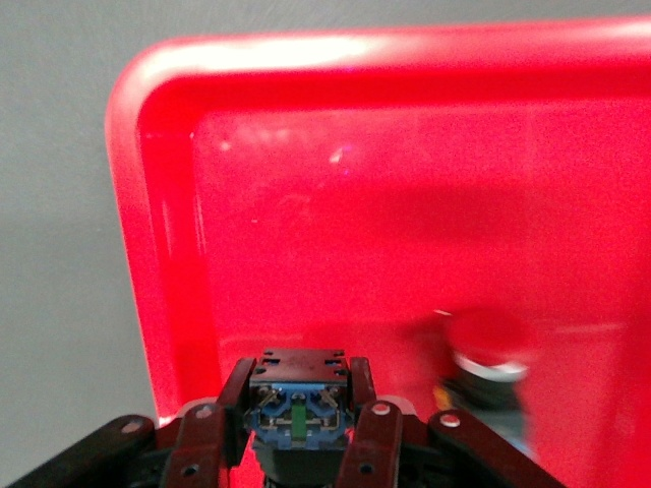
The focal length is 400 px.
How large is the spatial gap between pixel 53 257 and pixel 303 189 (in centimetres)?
13.7

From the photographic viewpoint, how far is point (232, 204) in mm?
188

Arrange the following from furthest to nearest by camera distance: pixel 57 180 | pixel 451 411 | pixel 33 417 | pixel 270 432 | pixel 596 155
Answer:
pixel 33 417 > pixel 57 180 > pixel 596 155 > pixel 270 432 > pixel 451 411

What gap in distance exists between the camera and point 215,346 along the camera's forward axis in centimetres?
21.0

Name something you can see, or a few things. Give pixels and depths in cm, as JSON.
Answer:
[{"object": "button", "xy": [490, 338], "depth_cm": 18.2}]

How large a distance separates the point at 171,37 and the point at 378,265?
0.138 m

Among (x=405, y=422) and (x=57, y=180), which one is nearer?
(x=405, y=422)

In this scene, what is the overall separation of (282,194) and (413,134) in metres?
0.065

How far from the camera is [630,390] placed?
20.0 centimetres

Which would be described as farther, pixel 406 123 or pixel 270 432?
pixel 406 123

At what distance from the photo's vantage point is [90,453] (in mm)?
98

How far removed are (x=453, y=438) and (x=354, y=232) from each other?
0.345 ft

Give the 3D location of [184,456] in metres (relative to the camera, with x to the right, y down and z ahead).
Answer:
(-0.033, 0.048, 0.090)

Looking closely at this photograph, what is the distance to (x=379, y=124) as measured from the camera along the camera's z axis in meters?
0.172

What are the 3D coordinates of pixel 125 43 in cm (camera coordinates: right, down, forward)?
(-8.9, -9.0, 17.1)

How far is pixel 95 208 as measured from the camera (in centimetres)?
19.4

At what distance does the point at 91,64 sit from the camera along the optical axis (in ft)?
0.573

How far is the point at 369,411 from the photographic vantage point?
4.55 inches
